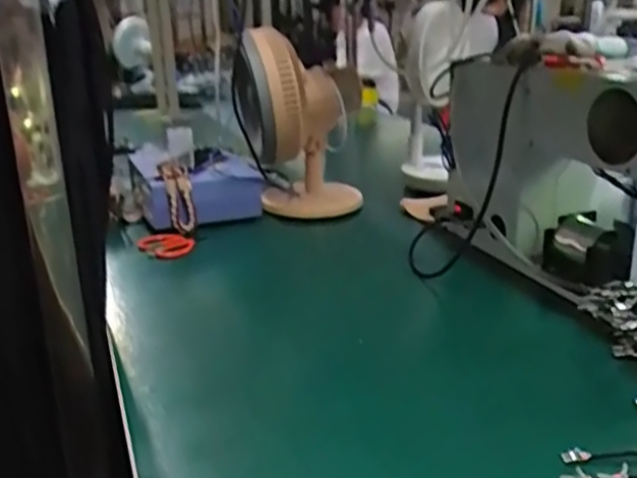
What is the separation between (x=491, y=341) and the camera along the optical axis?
2.880 ft

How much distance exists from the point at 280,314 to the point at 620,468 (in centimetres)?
64.7

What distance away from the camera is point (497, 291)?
3.109 ft

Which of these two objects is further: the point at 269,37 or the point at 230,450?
the point at 269,37

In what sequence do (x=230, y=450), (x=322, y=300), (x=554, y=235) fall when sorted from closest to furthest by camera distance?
(x=230, y=450), (x=554, y=235), (x=322, y=300)

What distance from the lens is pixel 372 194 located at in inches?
48.79

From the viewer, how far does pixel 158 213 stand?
1094 millimetres

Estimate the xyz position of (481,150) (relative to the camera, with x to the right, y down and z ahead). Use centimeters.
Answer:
(24.2, -13.2, 98.1)

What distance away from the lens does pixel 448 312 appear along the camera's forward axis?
97.0 cm

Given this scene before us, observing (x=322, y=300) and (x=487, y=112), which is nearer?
(x=487, y=112)

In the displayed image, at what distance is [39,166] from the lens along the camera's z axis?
153.7cm

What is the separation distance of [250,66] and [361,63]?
1824 mm

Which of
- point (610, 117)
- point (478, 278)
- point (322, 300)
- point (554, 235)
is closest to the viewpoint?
point (610, 117)

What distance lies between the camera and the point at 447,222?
1.030 metres

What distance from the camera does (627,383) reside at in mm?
676

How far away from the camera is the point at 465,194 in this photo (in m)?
1.015

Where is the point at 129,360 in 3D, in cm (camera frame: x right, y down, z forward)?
(-20.3, 13.1, 71.1)

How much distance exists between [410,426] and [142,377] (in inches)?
12.44

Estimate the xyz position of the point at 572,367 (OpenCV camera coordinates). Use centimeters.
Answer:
(28.8, 14.6, 75.1)

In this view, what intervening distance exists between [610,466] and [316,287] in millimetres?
655

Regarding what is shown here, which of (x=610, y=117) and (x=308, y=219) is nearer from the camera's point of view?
(x=610, y=117)

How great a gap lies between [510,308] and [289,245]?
39.1 centimetres

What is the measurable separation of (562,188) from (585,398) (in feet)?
0.995
